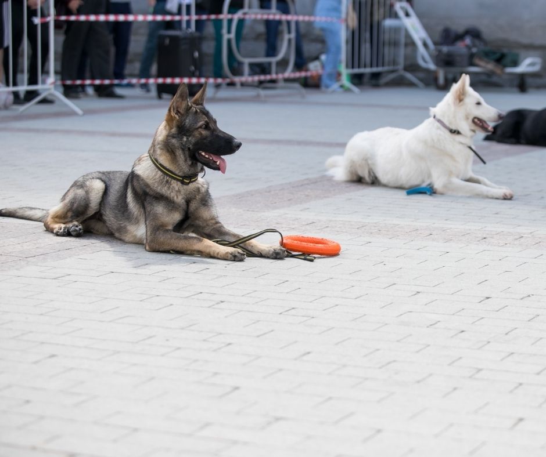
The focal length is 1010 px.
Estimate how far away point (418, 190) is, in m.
8.73
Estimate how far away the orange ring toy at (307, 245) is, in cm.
614.8
